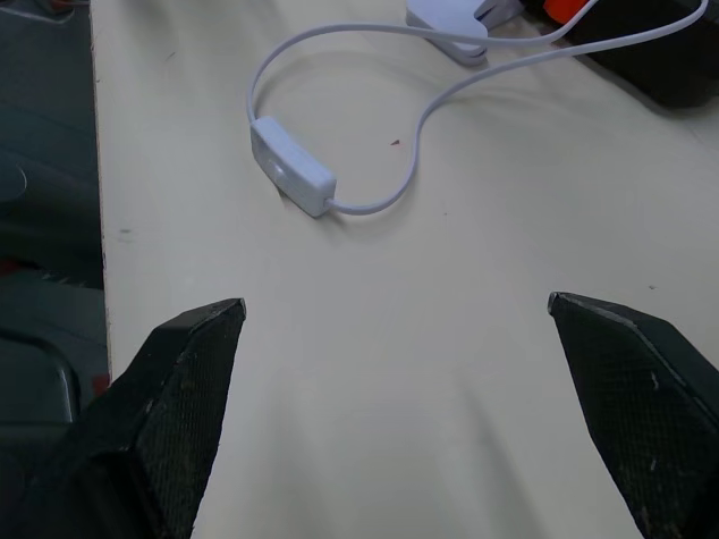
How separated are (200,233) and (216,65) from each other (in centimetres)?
12.5

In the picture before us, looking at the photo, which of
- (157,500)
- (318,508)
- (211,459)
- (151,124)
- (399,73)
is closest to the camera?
(157,500)

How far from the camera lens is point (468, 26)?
0.311m

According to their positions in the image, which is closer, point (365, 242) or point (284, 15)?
point (365, 242)

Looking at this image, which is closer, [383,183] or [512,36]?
[383,183]

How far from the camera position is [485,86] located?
0.311 m

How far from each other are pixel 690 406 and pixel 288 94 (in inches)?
10.42

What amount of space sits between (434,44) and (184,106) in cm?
18.2

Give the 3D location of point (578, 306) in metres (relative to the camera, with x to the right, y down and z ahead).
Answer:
(0.045, 0.008, 0.092)

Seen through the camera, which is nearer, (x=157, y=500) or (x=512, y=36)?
(x=157, y=500)

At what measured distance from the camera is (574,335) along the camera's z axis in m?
0.095

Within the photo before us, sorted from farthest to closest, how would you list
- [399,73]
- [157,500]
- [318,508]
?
[399,73] > [318,508] > [157,500]

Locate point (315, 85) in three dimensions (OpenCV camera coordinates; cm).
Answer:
(-2.8, -11.7, 28.4)

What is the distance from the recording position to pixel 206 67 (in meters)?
0.278

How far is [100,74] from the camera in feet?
0.860

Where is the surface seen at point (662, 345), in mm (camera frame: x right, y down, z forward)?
(48, 12, 71)

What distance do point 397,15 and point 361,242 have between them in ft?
0.673

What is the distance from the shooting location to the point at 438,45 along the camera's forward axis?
31.9cm

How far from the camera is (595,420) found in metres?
0.084

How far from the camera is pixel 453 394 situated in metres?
0.201

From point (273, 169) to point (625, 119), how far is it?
25.7 centimetres

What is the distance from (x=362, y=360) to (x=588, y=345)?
0.125 m

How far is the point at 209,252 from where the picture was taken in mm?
218
